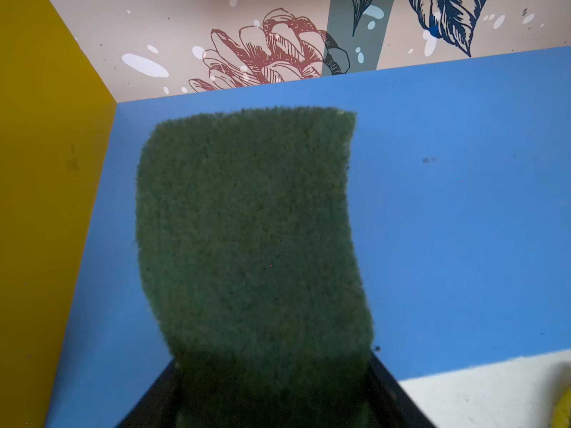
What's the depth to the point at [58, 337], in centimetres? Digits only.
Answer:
11.2
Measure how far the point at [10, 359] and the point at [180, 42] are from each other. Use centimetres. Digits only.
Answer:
38.4
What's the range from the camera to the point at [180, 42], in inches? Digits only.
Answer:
13.4
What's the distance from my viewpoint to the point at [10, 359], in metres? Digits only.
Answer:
0.091
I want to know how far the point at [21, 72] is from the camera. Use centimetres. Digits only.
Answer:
10.7
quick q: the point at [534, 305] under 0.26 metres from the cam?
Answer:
yes
